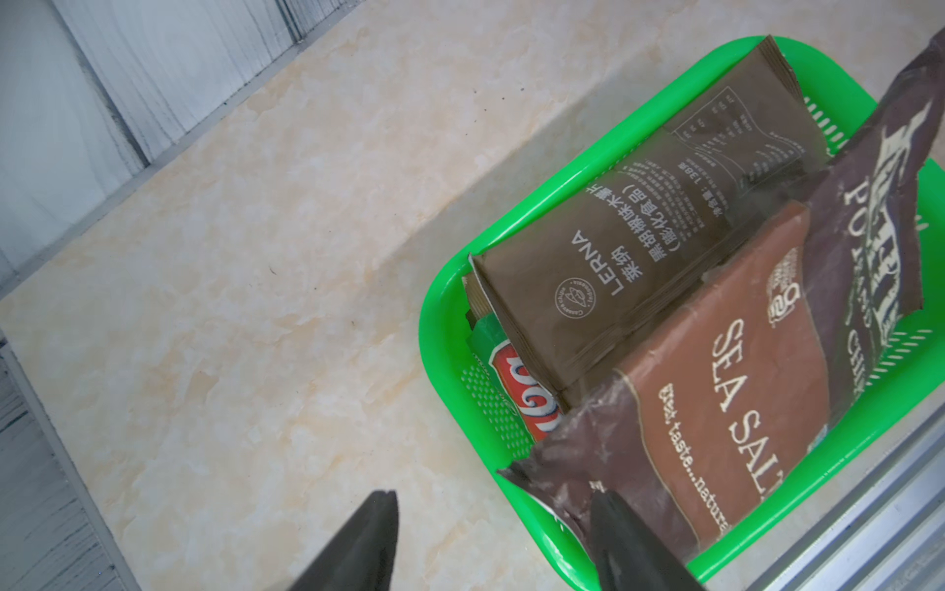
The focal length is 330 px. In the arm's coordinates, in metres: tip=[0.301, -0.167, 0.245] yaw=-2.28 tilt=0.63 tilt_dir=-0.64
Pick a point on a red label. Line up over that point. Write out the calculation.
Red label: pixel (533, 399)
Spot straight below the gripper: (494, 417)
Error right in the picture ≈ 0.026 m
Error up in the picture ≈ 0.014 m
Picture right, in the arm's axes = (cos(yaw), sin(yaw)) = (cos(-2.28), sin(-2.28)) = (-0.651, -0.759)
Picture up, in the arm's axes = (-sin(yaw), cos(yaw)) = (0.759, -0.651)
Move = error right * picture right + error up * picture up = 0.026 * (-0.651, -0.759) + 0.014 * (0.759, -0.651) = (-0.006, -0.029) m
New position = tip + move = (0.301, -0.167) + (-0.006, -0.029) = (0.295, -0.196) m
Length of the move = sqrt((-0.006)^2 + (-0.029)^2) = 0.030 m
Already lined up (within 0.02 m)? 0.030 >= 0.02, so no
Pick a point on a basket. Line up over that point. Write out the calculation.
Basket: pixel (841, 114)
Spot straight below the gripper: (494, 417)
Error right in the picture ≈ 0.263 m
Error up in the picture ≈ 0.208 m
Picture right, in the arm's axes = (cos(yaw), sin(yaw)) = (cos(-2.28), sin(-2.28)) = (-0.651, -0.759)
Picture up, in the arm's axes = (-sin(yaw), cos(yaw)) = (0.759, -0.651)
Move = error right * picture right + error up * picture up = 0.263 * (-0.651, -0.759) + 0.208 * (0.759, -0.651) = (-0.013, -0.335) m
New position = tip + move = (0.301, -0.167) + (-0.013, -0.335) = (0.288, -0.502) m
Length of the move = sqrt((-0.013)^2 + (-0.335)^2) = 0.335 m
Already lined up (within 0.02 m)? 0.335 >= 0.02, so no
